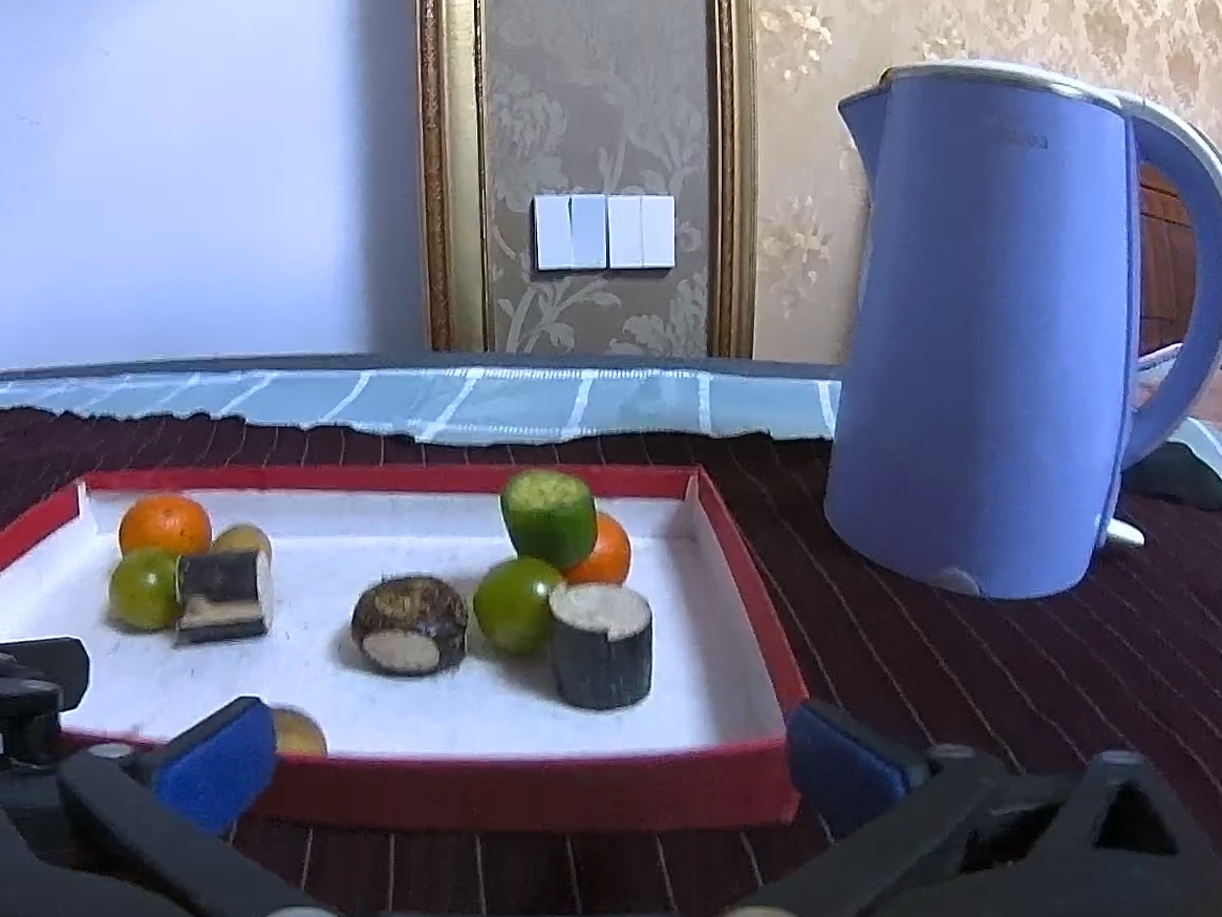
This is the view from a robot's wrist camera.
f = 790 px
the green fruit seen at 547,508 how wide
Report lengths in inches. Reply in plain English.
Something like 1.3 inches.

how far is the green fruit seen at 547,508 from the blue kettle seen at 989,427 in real life
Report lengths in inches. Reply in plain English.
7.5 inches or so.

